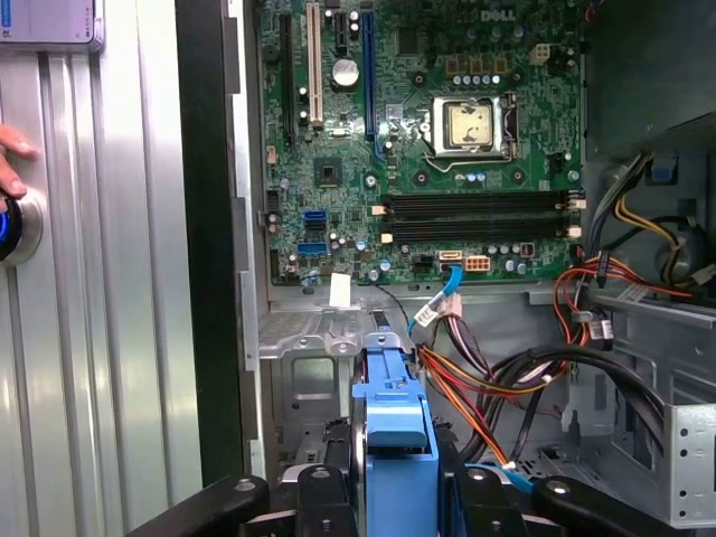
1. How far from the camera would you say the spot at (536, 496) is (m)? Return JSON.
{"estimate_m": 0.104}
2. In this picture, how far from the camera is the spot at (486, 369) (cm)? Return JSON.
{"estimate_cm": 31.9}
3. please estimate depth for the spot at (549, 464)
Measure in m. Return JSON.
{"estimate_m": 0.353}
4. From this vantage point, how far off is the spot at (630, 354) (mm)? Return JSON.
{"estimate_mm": 289}
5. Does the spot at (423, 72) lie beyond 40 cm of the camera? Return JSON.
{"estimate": false}
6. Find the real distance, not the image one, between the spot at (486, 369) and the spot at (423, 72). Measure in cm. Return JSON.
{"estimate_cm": 22.7}
